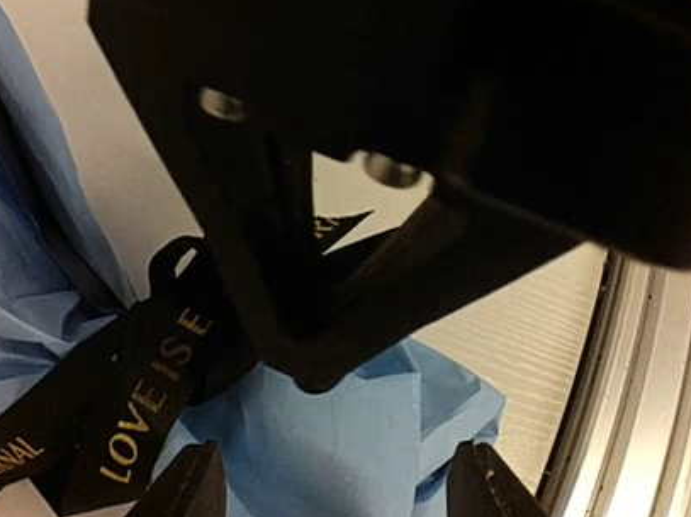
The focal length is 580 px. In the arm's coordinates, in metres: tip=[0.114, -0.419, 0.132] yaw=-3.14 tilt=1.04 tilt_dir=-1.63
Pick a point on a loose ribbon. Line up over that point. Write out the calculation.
Loose ribbon: pixel (138, 395)
Spot straight below the gripper: (325, 483)
Gap right in the picture ≈ -0.054 m
Gap up in the picture ≈ 0.022 m
Picture right, in the arm's axes = (cos(yaw), sin(yaw)) = (cos(-3.14), sin(-3.14)) = (-1.000, -0.002)
Picture up, in the arm's axes = (-sin(yaw), cos(yaw)) = (0.002, -1.000)
Move = gap right × picture right + gap up × picture up = -0.054 × (-1.000, -0.002) + 0.022 × (0.002, -1.000) = (0.054, -0.022) m
Goal = tip + move = (0.114, -0.419) + (0.054, -0.022) = (0.168, -0.441) m
Length of the move = √(0.054² + (-0.022)²) = 0.058 m
Lined up before moving (within 0.02 m)? 0.058 ≥ 0.02, so no
